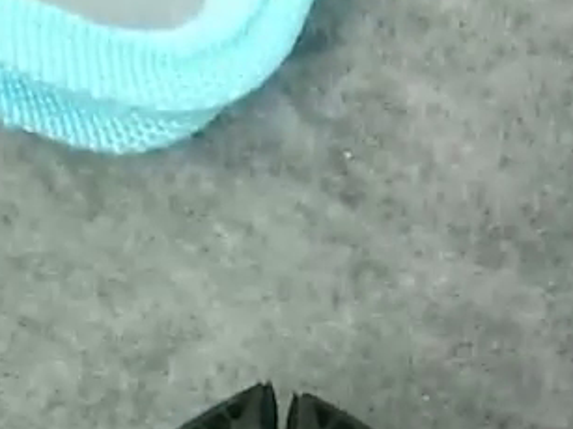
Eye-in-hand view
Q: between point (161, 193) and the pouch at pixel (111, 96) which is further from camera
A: Point (161, 193)
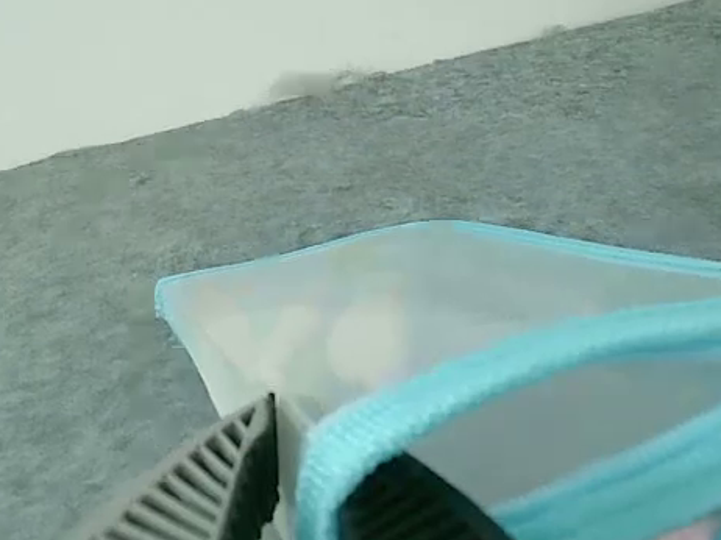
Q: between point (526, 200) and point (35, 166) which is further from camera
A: Point (35, 166)
